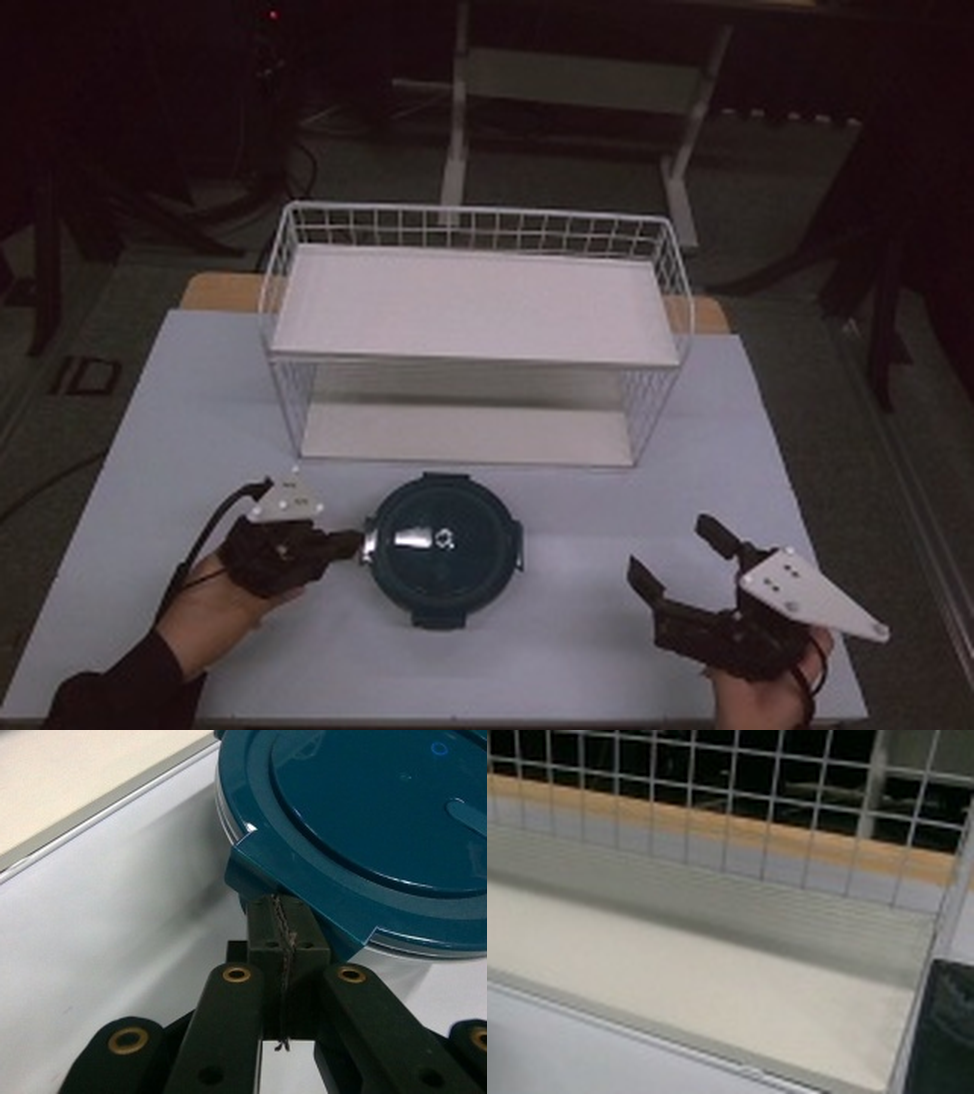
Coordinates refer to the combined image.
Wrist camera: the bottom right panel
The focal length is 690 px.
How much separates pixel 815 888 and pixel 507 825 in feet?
0.787

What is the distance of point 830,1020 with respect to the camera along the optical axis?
33.4cm

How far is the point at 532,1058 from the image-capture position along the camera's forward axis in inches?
12.16

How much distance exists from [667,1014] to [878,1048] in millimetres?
94

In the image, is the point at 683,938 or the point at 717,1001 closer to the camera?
the point at 717,1001

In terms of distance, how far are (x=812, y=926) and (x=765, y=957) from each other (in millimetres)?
46

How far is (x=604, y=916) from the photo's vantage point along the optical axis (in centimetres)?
39.7

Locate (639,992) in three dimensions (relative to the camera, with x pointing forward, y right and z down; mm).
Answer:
(340, -46, 40)

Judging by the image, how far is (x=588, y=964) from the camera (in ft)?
1.171

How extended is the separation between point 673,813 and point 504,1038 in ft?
0.953

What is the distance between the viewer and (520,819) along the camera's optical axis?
53.4 cm

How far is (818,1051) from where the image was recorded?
31.5cm

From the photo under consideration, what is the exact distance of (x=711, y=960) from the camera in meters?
0.368

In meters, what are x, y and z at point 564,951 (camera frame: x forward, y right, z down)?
(0.364, -0.090, 0.021)

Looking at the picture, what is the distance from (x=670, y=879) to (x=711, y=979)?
0.109 m

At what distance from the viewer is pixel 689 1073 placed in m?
0.314

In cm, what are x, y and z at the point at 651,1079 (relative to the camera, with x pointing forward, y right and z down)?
(30.7, -3.5, 7.6)

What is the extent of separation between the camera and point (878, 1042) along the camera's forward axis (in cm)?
32.4

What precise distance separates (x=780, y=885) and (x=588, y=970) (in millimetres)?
148
